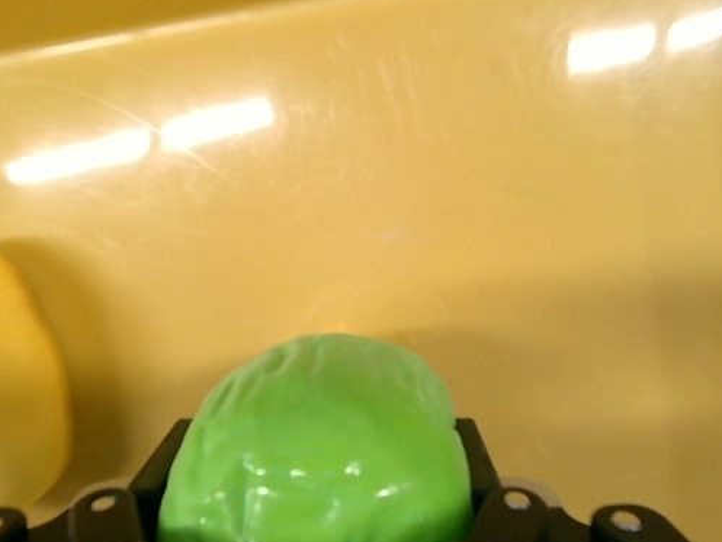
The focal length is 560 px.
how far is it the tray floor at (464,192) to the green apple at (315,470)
10.6 centimetres.
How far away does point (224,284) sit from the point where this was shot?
18.6 centimetres.
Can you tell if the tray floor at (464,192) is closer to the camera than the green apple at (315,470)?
No.
